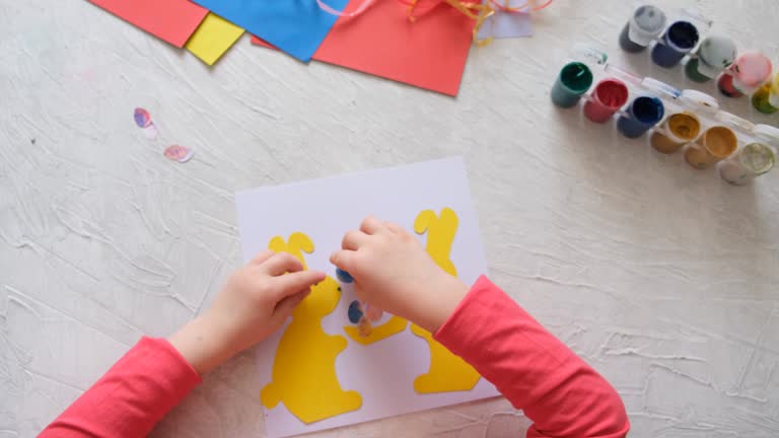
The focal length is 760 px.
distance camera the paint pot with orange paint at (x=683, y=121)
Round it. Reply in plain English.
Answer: The depth is 63 centimetres.
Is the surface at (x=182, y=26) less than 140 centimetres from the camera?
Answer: yes
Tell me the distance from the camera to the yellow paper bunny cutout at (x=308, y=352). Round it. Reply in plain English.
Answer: It's about 60 centimetres away.
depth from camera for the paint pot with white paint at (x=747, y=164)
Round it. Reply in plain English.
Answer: Around 62 centimetres.
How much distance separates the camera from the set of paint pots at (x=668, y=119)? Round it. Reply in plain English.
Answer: The set of paint pots at (x=668, y=119) sits about 63 centimetres away.
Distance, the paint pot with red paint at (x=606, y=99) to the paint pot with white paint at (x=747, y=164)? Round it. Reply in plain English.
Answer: Roughly 12 centimetres in a straight line.
